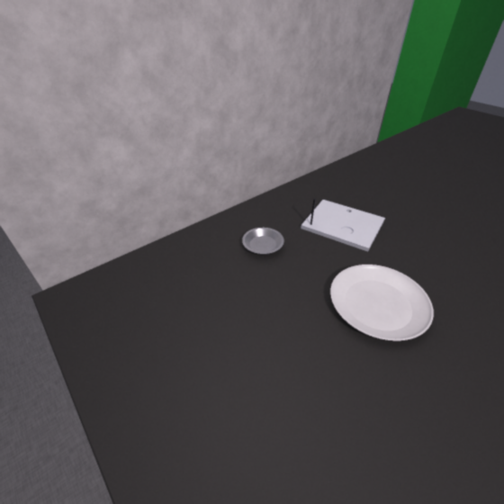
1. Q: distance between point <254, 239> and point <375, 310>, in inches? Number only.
10
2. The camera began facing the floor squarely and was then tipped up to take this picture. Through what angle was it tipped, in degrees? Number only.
49
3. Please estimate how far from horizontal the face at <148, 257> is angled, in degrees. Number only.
0
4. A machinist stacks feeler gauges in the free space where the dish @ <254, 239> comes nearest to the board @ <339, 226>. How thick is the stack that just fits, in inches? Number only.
2
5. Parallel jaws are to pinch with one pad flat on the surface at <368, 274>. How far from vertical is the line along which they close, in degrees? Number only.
26
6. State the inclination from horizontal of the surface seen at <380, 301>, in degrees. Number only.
0
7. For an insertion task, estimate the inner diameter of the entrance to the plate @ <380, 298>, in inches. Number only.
6
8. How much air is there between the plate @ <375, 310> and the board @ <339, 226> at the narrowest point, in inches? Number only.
2
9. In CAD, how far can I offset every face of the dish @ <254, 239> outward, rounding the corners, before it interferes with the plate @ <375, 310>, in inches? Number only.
5
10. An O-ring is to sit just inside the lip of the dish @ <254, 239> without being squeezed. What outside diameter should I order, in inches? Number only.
3
